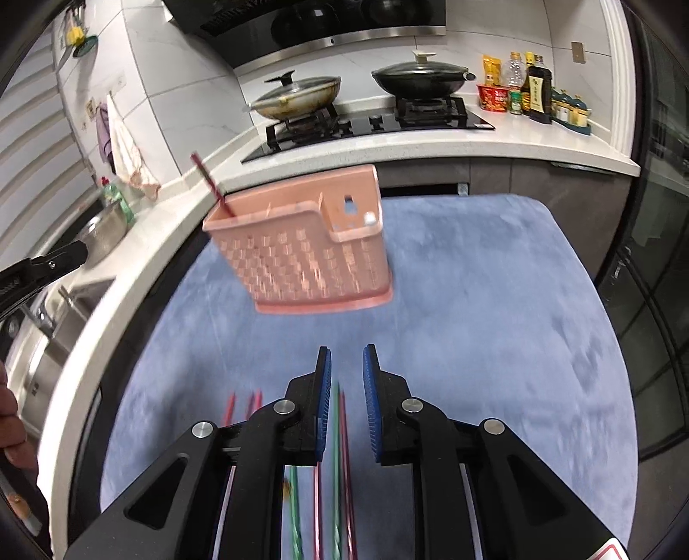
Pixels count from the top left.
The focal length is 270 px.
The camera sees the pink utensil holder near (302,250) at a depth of 25.8 cm.
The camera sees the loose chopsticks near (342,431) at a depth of 22.4 cm.
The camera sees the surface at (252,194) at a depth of 28.4 cm.
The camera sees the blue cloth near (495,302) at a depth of 27.8 cm.
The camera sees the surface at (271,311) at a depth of 34.4 cm.
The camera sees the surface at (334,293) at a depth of 30.8 cm.
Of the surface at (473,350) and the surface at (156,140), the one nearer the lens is the surface at (473,350).
